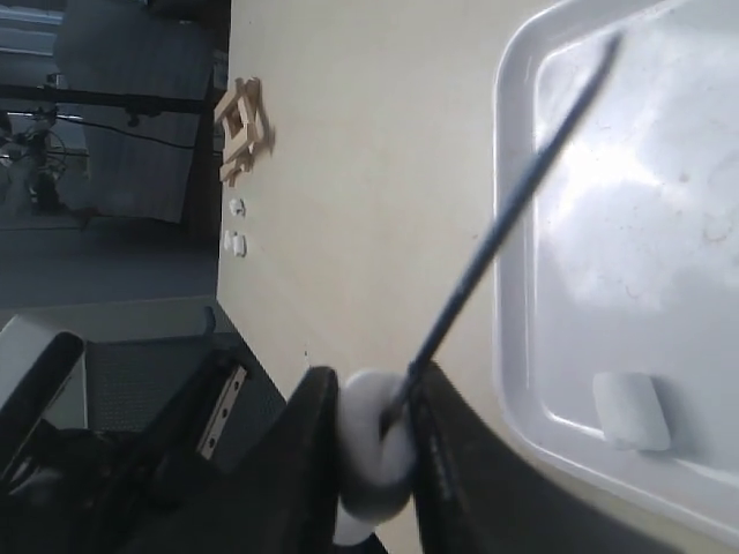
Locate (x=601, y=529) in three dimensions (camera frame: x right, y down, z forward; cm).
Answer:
(2.5, 3.0, 6.2)

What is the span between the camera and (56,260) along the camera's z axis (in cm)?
172.2

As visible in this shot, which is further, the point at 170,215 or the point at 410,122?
the point at 170,215

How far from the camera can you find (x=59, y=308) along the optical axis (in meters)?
1.39

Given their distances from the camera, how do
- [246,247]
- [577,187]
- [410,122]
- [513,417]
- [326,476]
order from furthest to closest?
[246,247] → [410,122] → [513,417] → [577,187] → [326,476]

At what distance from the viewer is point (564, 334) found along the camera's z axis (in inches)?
9.78

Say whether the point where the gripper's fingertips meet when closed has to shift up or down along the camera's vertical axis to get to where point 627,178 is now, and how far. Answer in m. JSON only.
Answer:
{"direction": "up", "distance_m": 0.062}

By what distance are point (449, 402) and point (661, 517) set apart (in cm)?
16.2

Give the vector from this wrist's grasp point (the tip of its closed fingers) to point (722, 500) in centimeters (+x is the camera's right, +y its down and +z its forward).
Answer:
(11.4, 4.7, 6.7)

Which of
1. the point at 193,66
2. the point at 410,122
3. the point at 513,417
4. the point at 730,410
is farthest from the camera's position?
the point at 193,66

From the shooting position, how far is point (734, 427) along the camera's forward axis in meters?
0.18

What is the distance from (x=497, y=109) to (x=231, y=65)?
60.6 centimetres

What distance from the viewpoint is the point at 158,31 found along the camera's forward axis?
1.66 m

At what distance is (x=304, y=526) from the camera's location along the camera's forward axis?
66mm

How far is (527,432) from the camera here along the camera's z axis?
0.857ft

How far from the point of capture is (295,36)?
1.835 ft

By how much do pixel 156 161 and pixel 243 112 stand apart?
3.637 ft

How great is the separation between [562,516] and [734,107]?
171 millimetres

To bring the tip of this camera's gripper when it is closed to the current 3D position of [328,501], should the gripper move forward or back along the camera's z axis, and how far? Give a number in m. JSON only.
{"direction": "back", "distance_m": 0.026}

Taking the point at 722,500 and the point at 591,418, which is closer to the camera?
the point at 722,500

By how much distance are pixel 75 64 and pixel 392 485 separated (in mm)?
1745

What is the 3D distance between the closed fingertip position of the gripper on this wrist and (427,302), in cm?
23.0

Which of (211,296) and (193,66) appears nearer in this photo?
(211,296)

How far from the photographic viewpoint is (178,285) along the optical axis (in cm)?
155.6

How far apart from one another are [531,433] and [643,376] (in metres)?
0.07

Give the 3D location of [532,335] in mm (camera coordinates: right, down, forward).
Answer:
(76, 39, 265)

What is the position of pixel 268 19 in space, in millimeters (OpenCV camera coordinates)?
(-111, -259, 637)
